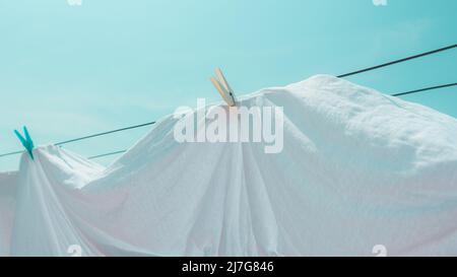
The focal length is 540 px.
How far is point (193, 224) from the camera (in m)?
0.891
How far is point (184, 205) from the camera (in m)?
0.905
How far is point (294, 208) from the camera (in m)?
0.835
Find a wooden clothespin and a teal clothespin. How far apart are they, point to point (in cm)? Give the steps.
Wooden clothespin: at (223, 87), depth ≈ 92.0 cm
Teal clothespin: at (25, 141), depth ≈ 109.5 cm
Gap across the image ≈ 41.4 cm
Depth gap = 109.5 − 92.0 = 17.5 cm
Straight-line distance = √(gap across the image² + depth gap²) = √(41.4² + 17.5²) = 44.9 cm
